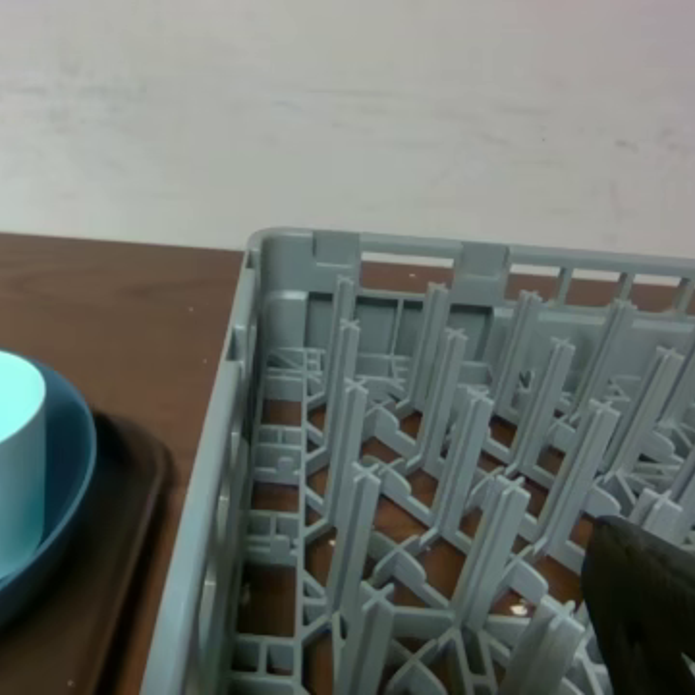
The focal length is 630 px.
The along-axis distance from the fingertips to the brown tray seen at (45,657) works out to 0.10 metres.
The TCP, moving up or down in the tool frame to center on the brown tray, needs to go 0.14 metres down.
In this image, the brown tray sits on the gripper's left.
